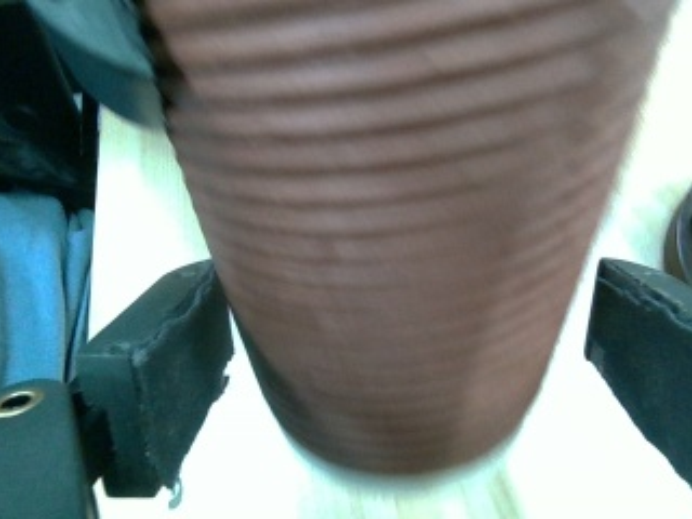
[INFO] depth of the spot at pixel (556, 429): 15.7 cm
[INFO] depth reading for the spot at pixel (180, 180): 25.6 cm
[INFO] measured depth of the spot at pixel (83, 189): 29.0 cm
